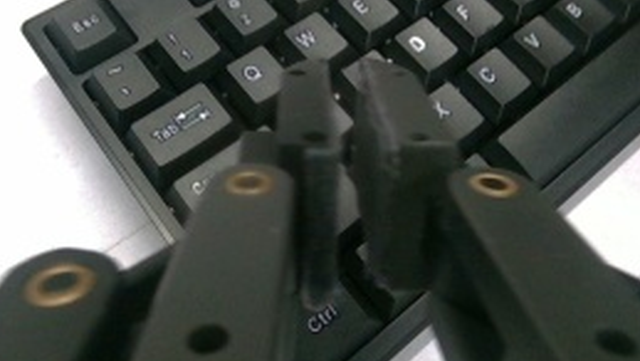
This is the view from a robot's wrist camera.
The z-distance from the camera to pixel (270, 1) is 15 centimeters.
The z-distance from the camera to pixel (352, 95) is 14 centimeters.
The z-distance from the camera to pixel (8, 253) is 13 centimeters.
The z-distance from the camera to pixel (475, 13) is 15 centimeters.
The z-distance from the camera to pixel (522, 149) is 14 centimeters.
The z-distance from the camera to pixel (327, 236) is 8 centimeters.
